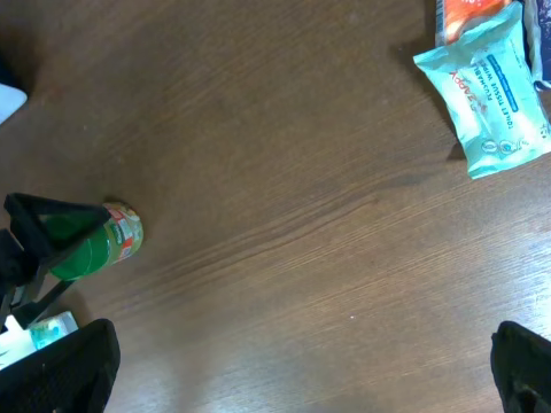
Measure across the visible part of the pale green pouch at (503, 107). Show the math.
True span ≈ 11.6 cm
Edges: (467, 31), (529, 161)
Span in pixels = √((529 − 467)² + (161 − 31)²) = 144 px
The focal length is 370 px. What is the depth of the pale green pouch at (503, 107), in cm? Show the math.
Distance = focal length × true span ÷ span in pixels = 370 × 11.6 ÷ 144 = 29.8 cm
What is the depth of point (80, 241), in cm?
31.6
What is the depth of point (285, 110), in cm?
37.0
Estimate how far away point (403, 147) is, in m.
0.35
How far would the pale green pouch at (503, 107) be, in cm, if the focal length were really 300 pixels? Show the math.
Distance = focal length × true span ÷ span in pixels = 300 × 11.6 ÷ 144 = 24.2 cm
